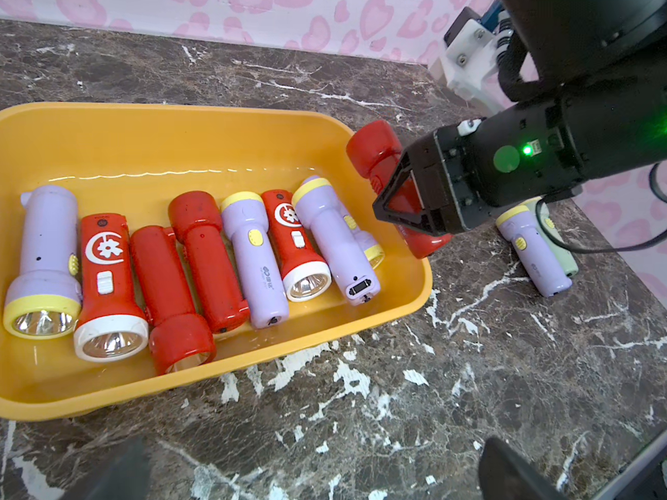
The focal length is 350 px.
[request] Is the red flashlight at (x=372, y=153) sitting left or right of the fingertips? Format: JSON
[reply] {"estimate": "right"}
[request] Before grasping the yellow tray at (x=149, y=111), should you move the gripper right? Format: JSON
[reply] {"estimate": false}
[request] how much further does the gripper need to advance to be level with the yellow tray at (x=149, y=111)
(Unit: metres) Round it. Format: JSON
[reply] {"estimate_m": 0.29}
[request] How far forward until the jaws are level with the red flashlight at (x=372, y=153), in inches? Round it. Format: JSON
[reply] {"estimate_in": 10}
